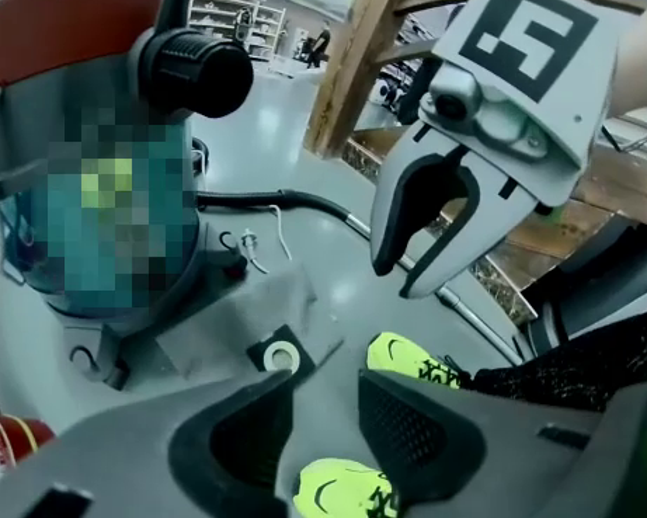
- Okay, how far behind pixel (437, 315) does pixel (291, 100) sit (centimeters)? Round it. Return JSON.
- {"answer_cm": 108}
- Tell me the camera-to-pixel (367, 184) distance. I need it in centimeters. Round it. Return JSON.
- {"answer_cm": 94}
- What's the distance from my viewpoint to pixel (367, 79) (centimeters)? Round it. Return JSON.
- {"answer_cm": 70}
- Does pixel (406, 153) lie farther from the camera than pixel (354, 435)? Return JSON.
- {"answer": false}
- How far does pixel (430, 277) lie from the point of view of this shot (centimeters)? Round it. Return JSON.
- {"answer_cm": 13}
